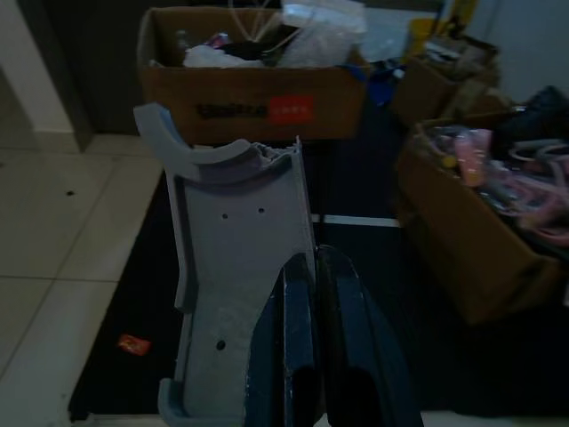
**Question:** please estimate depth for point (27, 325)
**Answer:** Approx. 34.3 inches

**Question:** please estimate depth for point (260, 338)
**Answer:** Approx. 2.9 inches

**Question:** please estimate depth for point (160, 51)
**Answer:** Approx. 33.0 inches

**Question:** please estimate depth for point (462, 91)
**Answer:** Approx. 47.8 inches

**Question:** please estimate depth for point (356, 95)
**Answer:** Approx. 29.0 inches

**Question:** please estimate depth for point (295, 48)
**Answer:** Approx. 28.4 inches

